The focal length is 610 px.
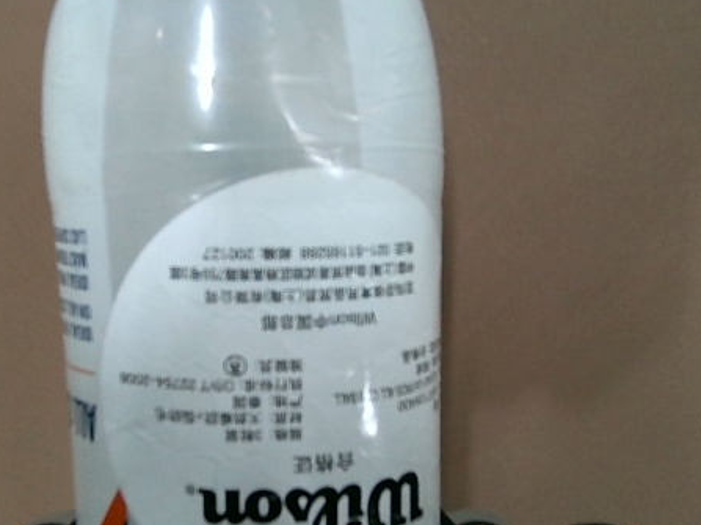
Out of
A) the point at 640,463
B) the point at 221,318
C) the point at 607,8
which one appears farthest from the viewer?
the point at 640,463

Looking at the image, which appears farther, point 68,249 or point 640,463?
point 640,463

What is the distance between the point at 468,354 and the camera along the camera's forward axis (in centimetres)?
17.2

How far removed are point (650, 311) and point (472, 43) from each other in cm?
8.5

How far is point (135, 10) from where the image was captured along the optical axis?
10.0cm

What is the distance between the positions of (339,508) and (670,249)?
0.114 metres

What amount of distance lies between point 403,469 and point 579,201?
9.2 cm

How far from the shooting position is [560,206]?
16.2cm

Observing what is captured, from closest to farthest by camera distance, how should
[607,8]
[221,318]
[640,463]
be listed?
[221,318], [607,8], [640,463]

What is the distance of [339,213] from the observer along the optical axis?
0.336ft

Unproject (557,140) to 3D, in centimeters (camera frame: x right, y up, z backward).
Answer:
(5.3, 3.2, -15.9)

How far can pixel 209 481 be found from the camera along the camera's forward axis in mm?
99

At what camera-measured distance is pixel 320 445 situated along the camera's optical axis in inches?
3.96

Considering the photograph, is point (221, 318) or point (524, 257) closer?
point (221, 318)

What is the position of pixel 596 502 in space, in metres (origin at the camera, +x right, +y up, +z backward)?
(0.070, -0.068, -0.178)

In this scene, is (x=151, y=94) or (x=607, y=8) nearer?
(x=151, y=94)

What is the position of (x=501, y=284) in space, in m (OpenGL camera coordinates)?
(0.040, -0.006, -0.167)

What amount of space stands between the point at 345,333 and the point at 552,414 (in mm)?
96

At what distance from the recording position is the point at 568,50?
0.155 metres

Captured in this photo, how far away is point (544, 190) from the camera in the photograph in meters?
0.162

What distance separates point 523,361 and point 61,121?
0.130 meters

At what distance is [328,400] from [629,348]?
4.09 inches

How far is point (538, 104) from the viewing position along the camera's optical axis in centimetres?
15.8
